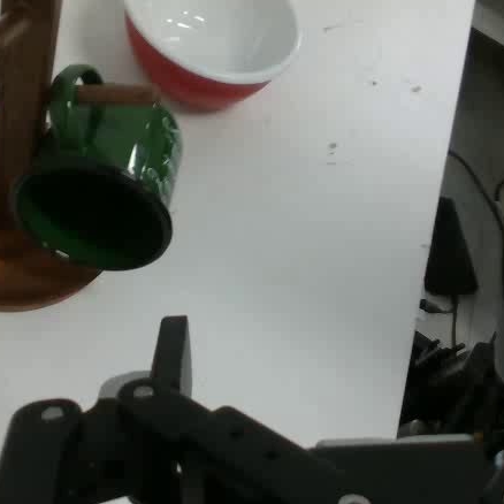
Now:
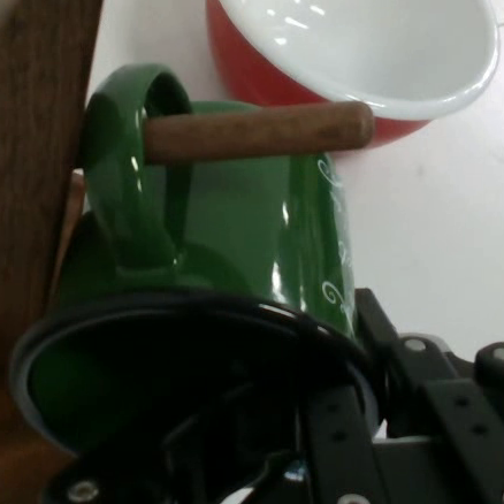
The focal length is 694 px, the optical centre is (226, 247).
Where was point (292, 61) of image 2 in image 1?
[168, 52]
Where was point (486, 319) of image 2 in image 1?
[298, 208]
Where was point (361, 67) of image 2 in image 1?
[229, 55]
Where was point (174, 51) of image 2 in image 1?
[107, 45]
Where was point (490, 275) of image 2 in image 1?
[305, 184]
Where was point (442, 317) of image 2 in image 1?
[270, 206]
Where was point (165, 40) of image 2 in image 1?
[101, 39]
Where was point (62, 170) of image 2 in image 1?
[38, 100]
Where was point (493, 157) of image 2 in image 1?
[317, 113]
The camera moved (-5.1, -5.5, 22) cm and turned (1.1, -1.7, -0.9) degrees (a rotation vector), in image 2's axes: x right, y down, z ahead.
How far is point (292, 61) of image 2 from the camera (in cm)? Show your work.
Match in image 1: (168, 52)
Lens distortion: small
Without the rotation = (168, 52) rotated by (-1.1, 1.7, 0.9) degrees = (192, 66)
Parallax in x = 192 - 292 = -100 px
Pixels from centre = 192 - 226 = -34 px
Depth = (focal length * move right - pixels from centre * move ahead) / parallax = (694 * (-5.1) - (-34) * 22) / (-100) = (-3539.4 - (-748)) / (-100) = -2791.4 / (-100) = 27.9 cm
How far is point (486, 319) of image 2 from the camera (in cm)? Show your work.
Match in image 1: (298, 208)
Lens distortion: small
Without the rotation = (298, 208) rotated by (-1.1, 1.7, 0.9) degrees = (319, 223)
Parallax in x = 319 - 486 = -167 px
Pixels from centre = 319 - 226 = 93 px
Depth = (focal length * move right - pixels from centre * move ahead) / parallax = (694 * (-5.1) - 93 * 22) / (-167) = (-3539.4 - 2046) / (-167) = -5585.4 / (-167) = 33.4 cm
